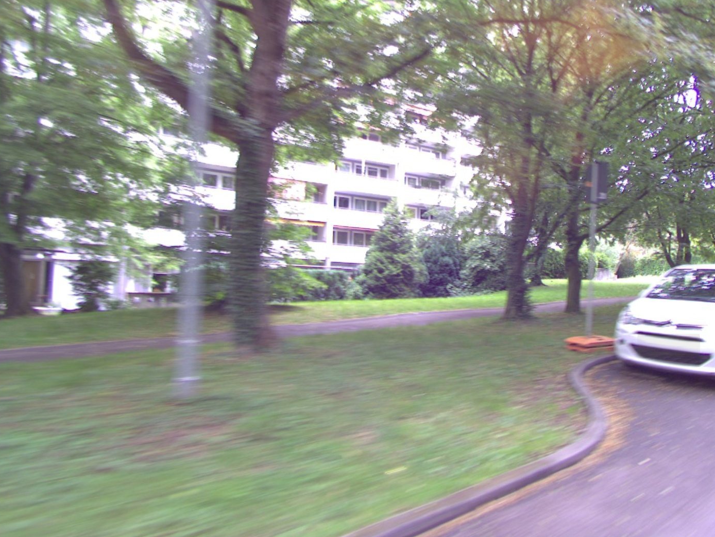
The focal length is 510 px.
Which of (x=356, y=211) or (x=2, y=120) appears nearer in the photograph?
(x=2, y=120)

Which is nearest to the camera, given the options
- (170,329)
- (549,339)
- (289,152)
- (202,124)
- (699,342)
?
(202,124)

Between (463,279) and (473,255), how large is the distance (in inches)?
69.4

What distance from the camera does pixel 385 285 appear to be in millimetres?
26895

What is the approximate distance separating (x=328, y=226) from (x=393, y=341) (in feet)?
92.2

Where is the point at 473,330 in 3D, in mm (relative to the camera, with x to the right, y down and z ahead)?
(2553, 1307, 11027)

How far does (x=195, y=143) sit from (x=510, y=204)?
895 cm

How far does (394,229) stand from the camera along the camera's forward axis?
2754 centimetres

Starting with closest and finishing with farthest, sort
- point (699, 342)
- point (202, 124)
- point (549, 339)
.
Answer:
1. point (202, 124)
2. point (699, 342)
3. point (549, 339)

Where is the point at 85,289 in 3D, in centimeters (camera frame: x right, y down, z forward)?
(-1087, 79, 2131)

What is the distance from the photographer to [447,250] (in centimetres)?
3242

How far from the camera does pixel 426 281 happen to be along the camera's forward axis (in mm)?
30295

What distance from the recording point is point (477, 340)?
8.78 m

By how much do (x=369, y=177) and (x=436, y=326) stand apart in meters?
28.8

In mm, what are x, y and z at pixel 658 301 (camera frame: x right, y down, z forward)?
(4150, 439, 6800)

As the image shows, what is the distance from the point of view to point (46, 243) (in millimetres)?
23752

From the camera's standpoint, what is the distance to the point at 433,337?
30.4 feet

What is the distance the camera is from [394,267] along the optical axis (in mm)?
26883

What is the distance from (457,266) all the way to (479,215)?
1453cm

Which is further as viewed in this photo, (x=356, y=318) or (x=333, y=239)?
(x=333, y=239)

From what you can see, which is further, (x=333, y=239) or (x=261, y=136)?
(x=333, y=239)

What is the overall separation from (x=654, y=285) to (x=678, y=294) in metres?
0.60

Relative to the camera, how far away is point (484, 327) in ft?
37.5
